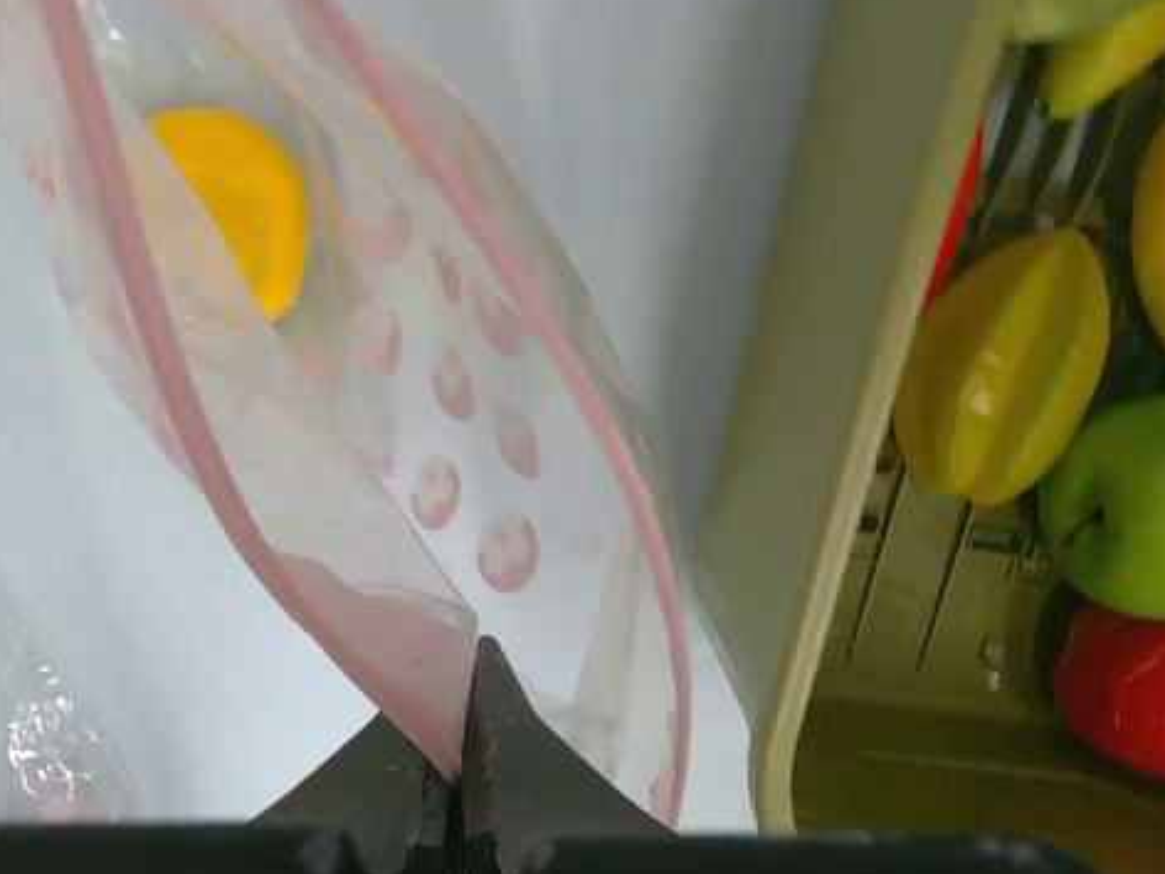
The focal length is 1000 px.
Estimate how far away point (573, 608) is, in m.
0.392
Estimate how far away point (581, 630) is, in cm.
39.5
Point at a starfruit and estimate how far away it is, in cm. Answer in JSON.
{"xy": [1000, 361], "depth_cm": 31.9}
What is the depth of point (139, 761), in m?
0.416
